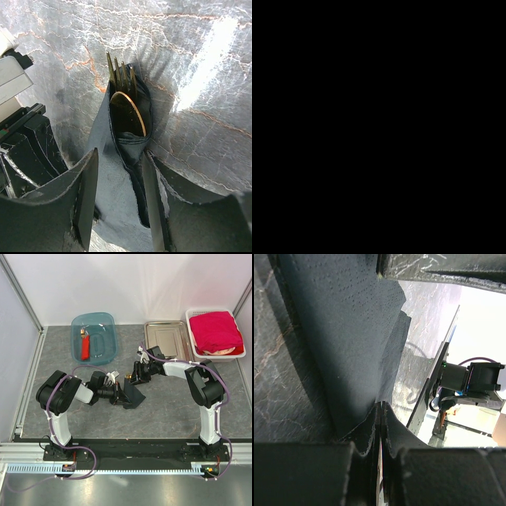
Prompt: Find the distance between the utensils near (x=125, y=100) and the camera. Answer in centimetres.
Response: 13.2 cm.

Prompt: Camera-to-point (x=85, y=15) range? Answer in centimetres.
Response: 15.0 cm.

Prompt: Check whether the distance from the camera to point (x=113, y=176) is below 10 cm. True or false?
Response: False.

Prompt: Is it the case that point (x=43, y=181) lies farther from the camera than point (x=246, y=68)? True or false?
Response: True.

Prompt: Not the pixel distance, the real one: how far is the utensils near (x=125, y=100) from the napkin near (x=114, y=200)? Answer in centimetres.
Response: 9.7 cm.

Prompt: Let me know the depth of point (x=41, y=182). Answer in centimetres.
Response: 18.0 cm.

